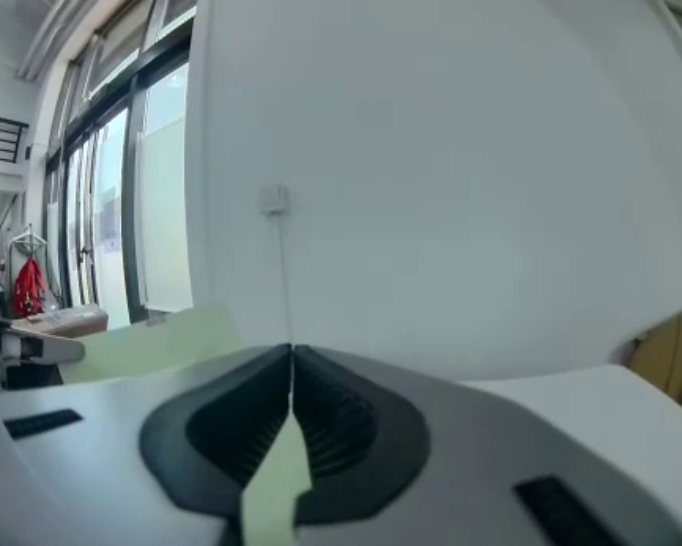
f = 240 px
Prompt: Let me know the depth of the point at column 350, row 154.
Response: The point at column 350, row 154 sits about 60 cm away.

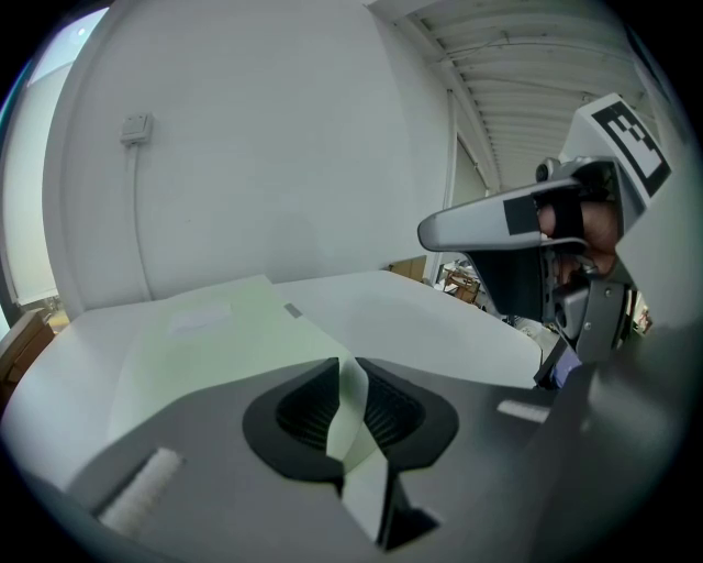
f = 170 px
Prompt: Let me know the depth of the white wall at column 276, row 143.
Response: The white wall at column 276, row 143 sits about 42 cm away.

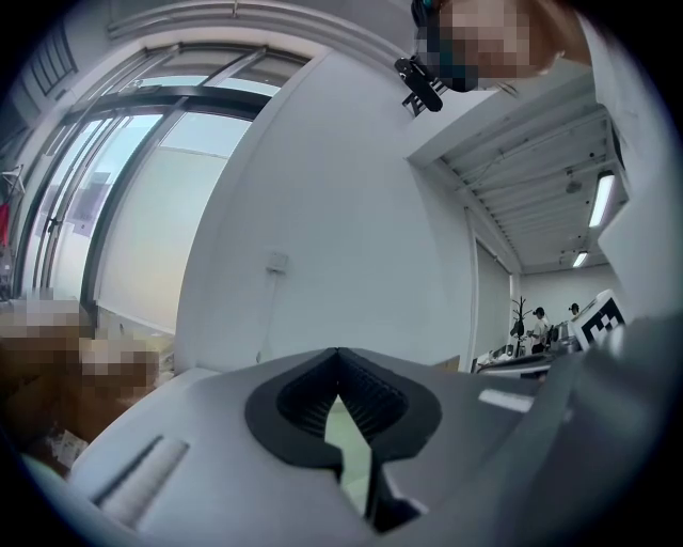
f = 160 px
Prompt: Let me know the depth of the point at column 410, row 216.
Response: The point at column 410, row 216 sits about 108 cm away.

